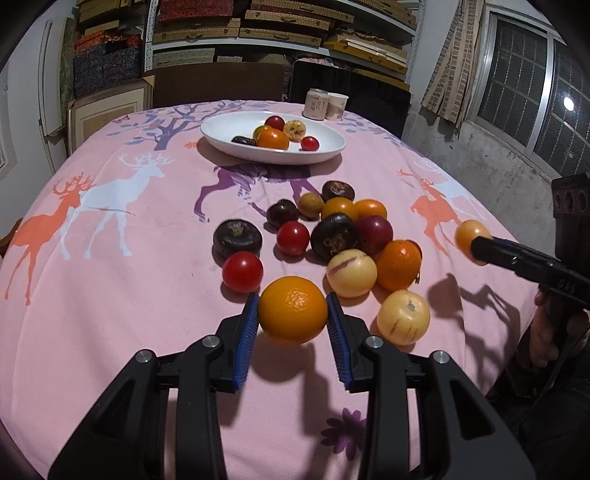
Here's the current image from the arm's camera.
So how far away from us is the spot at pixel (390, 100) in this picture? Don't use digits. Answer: one hundred thirty-seven centimetres
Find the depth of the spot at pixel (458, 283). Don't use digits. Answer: twenty centimetres
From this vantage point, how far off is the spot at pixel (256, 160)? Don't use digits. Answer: twenty-nine centimetres
